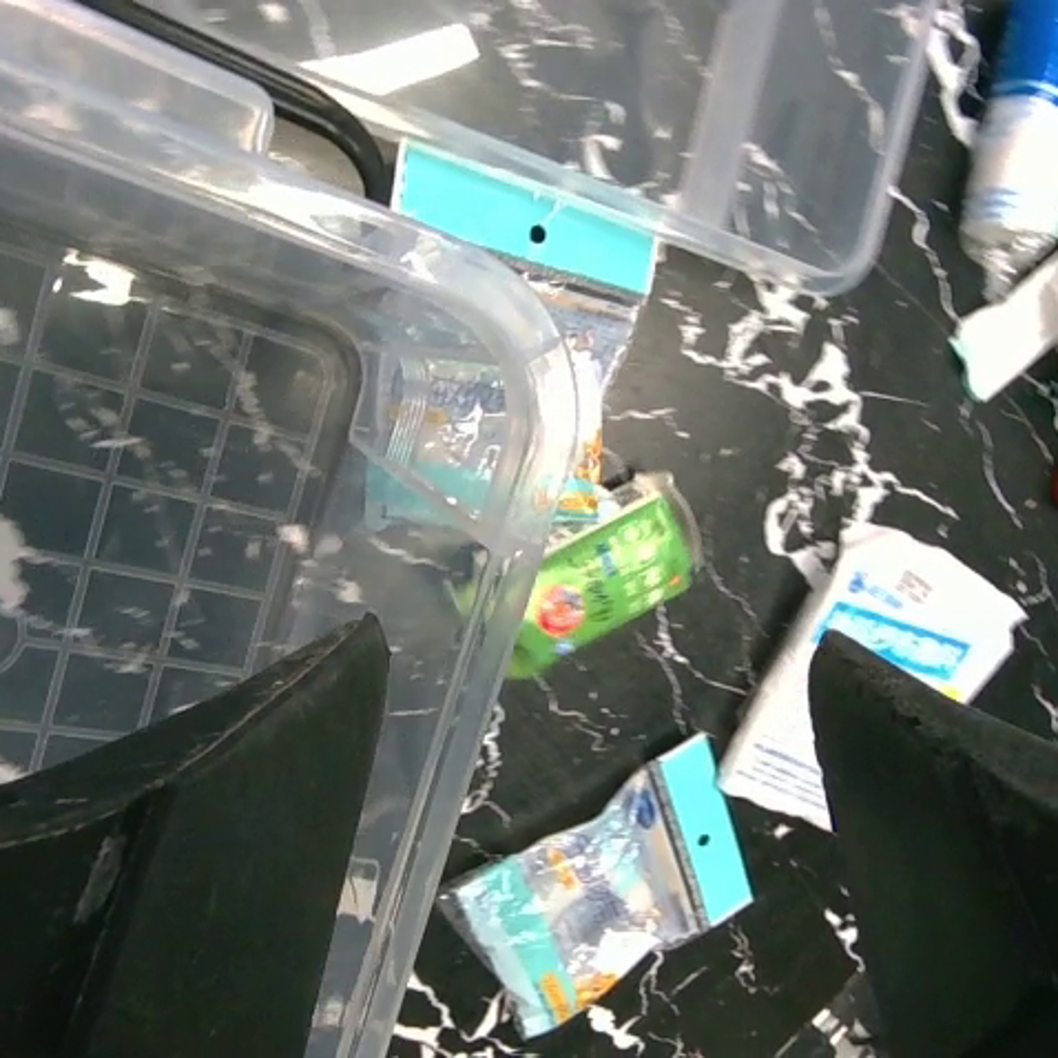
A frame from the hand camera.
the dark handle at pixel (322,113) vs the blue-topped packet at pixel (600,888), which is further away the blue-topped packet
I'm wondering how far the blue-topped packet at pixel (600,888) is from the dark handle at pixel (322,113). approximately 24.4 centimetres
